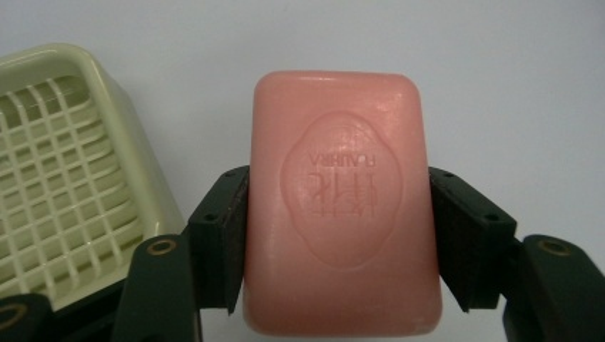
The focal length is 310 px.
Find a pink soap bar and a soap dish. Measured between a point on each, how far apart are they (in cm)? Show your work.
Pink soap bar: pixel (341, 278), depth: about 6.8 cm
Soap dish: pixel (87, 203), depth: about 13.5 cm
Difference across the image: about 10.3 cm
Depth difference = 13.5 - 6.8 = 6.7 cm
Straight-line distance = sqrt(difference across the image^2 + depth difference^2) = sqrt(10.3^2 + 6.7^2) = 12.3 cm
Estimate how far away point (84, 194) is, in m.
0.14
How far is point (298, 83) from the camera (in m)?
0.08
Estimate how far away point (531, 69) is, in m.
0.21
